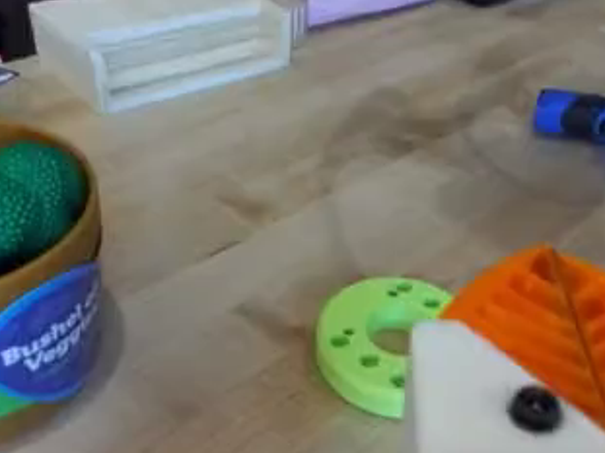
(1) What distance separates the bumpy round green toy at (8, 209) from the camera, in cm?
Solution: Roughly 30.4 cm.
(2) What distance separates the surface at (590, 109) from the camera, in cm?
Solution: Roughly 55.9 cm.
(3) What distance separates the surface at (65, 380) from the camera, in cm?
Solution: Roughly 32.7 cm.
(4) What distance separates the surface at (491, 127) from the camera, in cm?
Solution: Roughly 59.4 cm.
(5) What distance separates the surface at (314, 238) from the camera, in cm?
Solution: Roughly 46.1 cm.
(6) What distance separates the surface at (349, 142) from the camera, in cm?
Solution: Roughly 55.9 cm.
